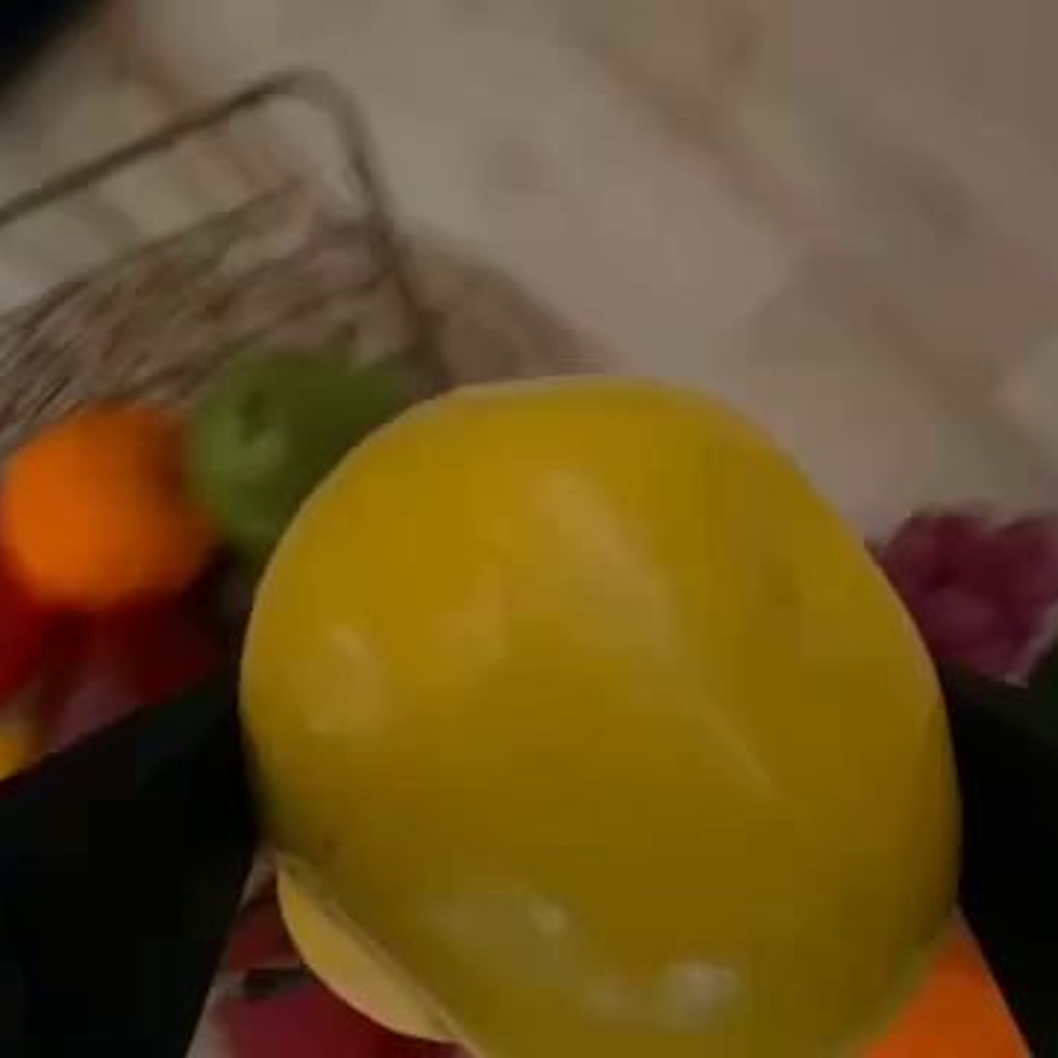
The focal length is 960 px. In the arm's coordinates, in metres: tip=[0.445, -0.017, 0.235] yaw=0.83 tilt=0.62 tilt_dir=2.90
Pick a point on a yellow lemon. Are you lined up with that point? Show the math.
Yellow lemon: at (601, 730)
Going straight down, the gripper lands at: (605, 703)
Gap right in the image ≈ 0.008 m
Gap up in the image ≈ -0.002 m
Image right, in the arm's axes = (cos(yaw), sin(yaw)) = (cos(0.83), sin(0.83)) = (0.675, 0.738)
Image up, in the arm's axes = (-sin(yaw), cos(yaw)) = (-0.738, 0.675)
Move = gap right × image right + gap up × image up = 0.008 × (0.675, 0.738) + (-0.002) × (-0.738, 0.675) = (0.007, 0.005) m
New position = tip + move = (0.445, -0.017) + (0.007, 0.005) = (0.452, -0.012) m
Distance to move = √(0.007² + 0.005²) = 0.009 m
Lined up (within 0.02 m)? 0.009 < 0.02, so yes
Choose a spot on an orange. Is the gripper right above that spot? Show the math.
Orange: at (104, 533)
Going straight down, the gripper lands at: (605, 703)
Gap right in the image ≈ -0.203 m
Gap up in the image ≈ 0.058 m
Image right, in the arm's axes = (cos(yaw), sin(yaw)) = (cos(0.83), sin(0.83)) = (0.675, 0.738)
Image up, in the arm's axes = (-sin(yaw), cos(yaw)) = (-0.738, 0.675)
Move = gap right × image right + gap up × image up = -0.203 × (0.675, 0.738) + 0.058 × (-0.738, 0.675) = (-0.180, -0.111) m
New position = tip + move = (0.445, -0.017) + (-0.180, -0.111) = (0.265, -0.128) m
Distance to move = √((-0.180)² + (-0.111)²) = 0.211 m
Lined up (within 0.02 m)? 0.211 ≥ 0.02, so no
